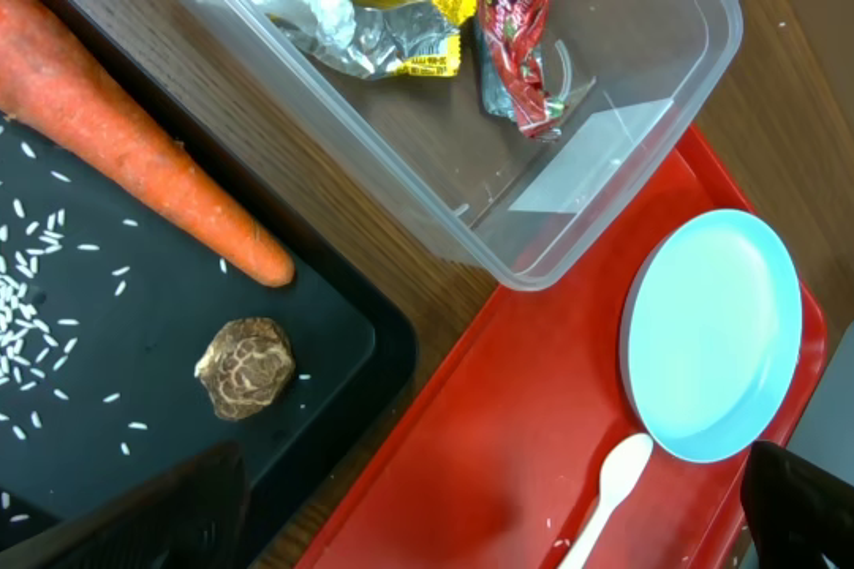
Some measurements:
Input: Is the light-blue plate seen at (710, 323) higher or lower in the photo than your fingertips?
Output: higher
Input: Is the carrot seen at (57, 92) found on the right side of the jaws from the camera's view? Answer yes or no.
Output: no
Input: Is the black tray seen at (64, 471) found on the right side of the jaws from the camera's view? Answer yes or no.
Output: no
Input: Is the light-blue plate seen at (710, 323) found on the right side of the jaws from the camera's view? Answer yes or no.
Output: yes
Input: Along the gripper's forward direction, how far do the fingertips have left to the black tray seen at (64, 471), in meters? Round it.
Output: 0.09 meters
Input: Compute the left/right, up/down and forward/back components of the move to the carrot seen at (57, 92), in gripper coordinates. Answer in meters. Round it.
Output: left 0.15 meters; up 0.05 meters; forward 0.12 meters
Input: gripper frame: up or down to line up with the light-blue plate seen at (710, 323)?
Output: down
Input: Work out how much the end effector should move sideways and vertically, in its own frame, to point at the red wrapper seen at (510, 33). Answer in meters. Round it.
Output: right 0.01 meters; up 0.07 meters
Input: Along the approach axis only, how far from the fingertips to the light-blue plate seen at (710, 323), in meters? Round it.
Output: 0.27 meters
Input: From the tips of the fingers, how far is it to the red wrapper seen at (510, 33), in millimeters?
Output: 254 millimeters
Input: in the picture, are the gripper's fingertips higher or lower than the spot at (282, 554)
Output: higher
